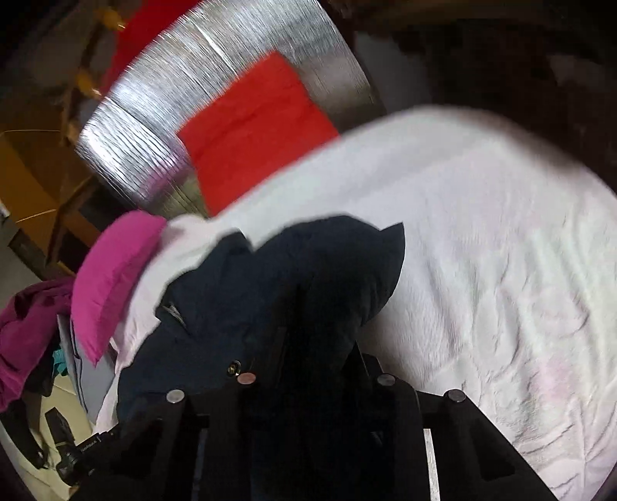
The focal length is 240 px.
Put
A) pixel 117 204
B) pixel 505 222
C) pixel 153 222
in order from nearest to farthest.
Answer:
pixel 505 222 → pixel 153 222 → pixel 117 204

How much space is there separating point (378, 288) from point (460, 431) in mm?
108

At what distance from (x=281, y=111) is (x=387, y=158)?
0.345 meters

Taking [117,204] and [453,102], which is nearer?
[453,102]

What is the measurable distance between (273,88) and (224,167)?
0.818 ft

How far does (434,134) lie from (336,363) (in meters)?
0.349

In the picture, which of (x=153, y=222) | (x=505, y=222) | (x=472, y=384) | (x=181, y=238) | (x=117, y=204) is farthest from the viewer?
(x=117, y=204)

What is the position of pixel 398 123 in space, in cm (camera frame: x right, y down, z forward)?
(16.1, -27.3, 35.6)

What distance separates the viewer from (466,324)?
0.136m

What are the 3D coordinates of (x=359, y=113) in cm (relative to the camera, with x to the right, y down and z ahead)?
(14.8, -49.3, 61.5)

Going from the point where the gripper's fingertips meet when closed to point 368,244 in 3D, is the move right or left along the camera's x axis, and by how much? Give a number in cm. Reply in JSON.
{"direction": "right", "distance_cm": 4.1}

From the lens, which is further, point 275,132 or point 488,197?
point 275,132

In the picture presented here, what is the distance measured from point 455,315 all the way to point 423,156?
0.219m

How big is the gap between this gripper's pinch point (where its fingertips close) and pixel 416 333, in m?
0.079

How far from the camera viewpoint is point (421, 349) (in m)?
0.147

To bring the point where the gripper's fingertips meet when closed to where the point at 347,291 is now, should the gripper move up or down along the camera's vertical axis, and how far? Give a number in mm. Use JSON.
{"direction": "up", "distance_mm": 24}

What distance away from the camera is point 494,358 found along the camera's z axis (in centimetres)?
11.3

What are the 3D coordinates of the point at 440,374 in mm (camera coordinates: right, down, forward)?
(85, 69, 129)

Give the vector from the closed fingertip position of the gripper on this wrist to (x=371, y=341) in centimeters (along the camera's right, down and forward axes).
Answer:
(4.4, 1.7, 4.1)

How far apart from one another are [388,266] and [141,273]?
1.708ft

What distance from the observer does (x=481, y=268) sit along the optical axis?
5.88 inches

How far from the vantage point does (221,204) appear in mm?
534

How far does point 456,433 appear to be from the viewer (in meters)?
0.048

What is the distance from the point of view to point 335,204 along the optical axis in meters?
0.295

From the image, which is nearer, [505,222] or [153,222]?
[505,222]

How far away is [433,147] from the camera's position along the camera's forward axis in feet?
0.857

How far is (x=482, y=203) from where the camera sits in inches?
6.93
